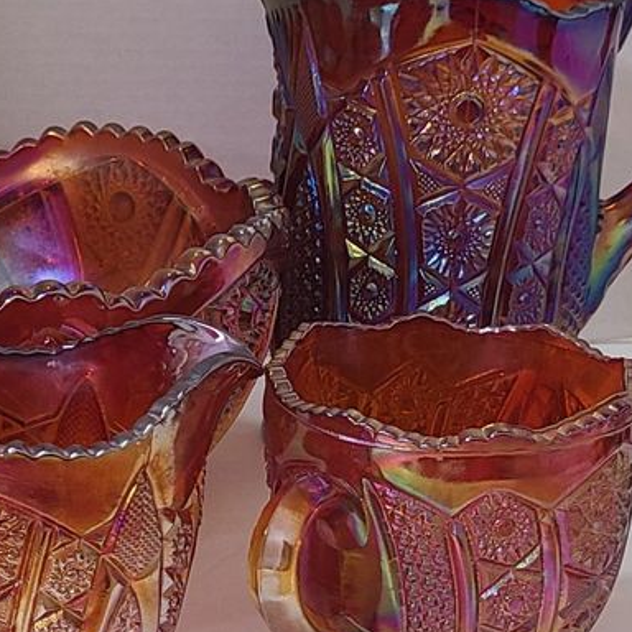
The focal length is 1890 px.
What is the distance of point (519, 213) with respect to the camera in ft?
2.21

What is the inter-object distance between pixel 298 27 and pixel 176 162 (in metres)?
0.08

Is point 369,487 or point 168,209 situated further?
point 168,209

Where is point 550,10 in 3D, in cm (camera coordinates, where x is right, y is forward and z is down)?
(8, 66, -11)

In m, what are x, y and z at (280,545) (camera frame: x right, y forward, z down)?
(-0.01, 0.53, 0.06)

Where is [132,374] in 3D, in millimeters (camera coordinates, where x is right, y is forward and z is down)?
(-54, 553, 17)

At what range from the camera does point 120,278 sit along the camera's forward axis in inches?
29.0

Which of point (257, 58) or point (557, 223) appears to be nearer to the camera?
point (557, 223)

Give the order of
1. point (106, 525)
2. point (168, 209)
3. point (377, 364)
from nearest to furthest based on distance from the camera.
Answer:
point (106, 525) → point (377, 364) → point (168, 209)

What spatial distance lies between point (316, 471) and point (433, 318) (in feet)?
0.32

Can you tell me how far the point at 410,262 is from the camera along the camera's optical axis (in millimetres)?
681

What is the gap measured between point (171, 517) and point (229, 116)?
34cm

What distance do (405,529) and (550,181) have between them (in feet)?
0.63

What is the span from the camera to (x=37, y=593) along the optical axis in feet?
1.60

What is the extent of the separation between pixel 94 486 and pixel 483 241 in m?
0.24

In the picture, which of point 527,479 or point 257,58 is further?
point 257,58

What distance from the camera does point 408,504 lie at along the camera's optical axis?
1.72ft

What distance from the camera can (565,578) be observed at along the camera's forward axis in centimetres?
54

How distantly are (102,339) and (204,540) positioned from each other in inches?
5.5

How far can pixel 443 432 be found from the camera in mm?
620

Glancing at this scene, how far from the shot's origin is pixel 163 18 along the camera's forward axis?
2.62ft

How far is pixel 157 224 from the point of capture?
2.40 ft

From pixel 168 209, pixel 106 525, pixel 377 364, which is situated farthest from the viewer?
pixel 168 209
